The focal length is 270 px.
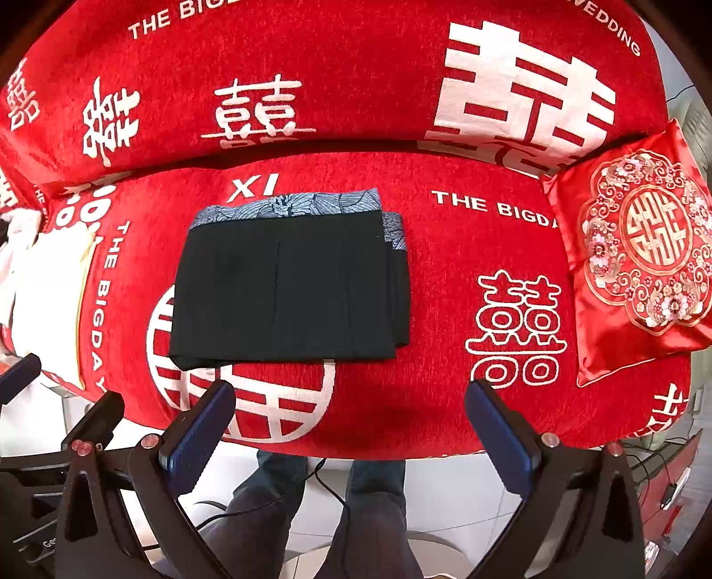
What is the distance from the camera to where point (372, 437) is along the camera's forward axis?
13.04 inches

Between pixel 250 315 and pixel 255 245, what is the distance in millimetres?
81

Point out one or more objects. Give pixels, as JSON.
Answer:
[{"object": "embroidered cushion", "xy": [641, 250]}]

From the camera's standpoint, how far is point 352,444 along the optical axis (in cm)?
33.6

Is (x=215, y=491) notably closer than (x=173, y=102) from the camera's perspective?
No

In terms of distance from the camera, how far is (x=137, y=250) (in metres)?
0.380

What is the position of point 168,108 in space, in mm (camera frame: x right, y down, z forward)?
(-316, -339, 305)

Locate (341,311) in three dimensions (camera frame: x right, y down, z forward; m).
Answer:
(-0.008, 0.008, 0.280)

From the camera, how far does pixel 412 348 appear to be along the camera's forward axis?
0.339m

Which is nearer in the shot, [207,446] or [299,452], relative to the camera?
[207,446]

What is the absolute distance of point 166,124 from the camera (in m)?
0.325

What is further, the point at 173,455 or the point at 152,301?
the point at 152,301

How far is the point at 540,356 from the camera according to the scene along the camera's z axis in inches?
13.10

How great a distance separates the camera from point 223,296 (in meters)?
0.292

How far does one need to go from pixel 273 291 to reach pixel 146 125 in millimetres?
427

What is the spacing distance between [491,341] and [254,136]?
18.91 inches

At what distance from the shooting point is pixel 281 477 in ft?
1.652
